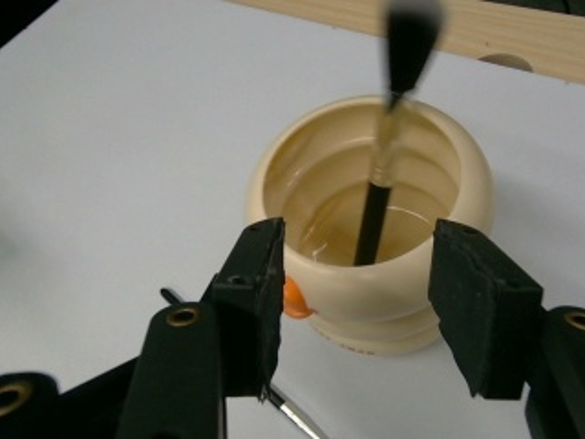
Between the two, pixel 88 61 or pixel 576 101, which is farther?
pixel 88 61

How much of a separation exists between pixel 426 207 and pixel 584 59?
209 millimetres

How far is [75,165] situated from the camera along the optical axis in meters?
0.371

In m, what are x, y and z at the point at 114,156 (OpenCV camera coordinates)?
(-0.156, -0.056, 0.361)

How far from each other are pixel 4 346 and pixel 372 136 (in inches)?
11.64

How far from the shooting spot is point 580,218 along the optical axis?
0.213m

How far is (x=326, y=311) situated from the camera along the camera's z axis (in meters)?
0.145

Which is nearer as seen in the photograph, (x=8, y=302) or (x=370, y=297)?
(x=370, y=297)

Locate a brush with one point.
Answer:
(386, 152)

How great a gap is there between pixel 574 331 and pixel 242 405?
0.196 m

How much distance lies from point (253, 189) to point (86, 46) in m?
0.424

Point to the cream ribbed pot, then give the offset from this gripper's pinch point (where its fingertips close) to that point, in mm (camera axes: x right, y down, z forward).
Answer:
(344, 286), offset (2, 16, 24)

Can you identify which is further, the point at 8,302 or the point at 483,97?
the point at 8,302

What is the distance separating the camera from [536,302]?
0.213 feet

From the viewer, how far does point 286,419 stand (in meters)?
0.210

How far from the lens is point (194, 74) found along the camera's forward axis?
38.4cm

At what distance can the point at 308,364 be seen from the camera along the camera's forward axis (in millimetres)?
221

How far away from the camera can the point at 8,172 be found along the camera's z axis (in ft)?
1.305

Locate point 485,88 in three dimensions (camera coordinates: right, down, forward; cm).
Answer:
(13.9, -9.4, 27.6)
